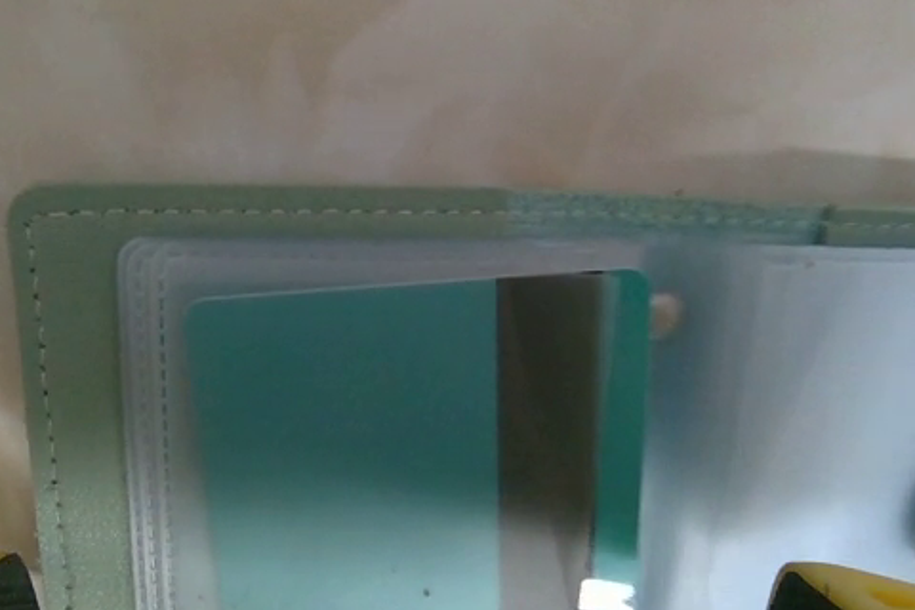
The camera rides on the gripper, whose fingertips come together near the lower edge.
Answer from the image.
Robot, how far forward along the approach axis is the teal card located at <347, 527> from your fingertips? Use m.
~0.005m

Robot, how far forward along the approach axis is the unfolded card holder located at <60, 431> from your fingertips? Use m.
~0.010m

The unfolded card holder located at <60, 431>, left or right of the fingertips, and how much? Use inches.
left: 1.7in

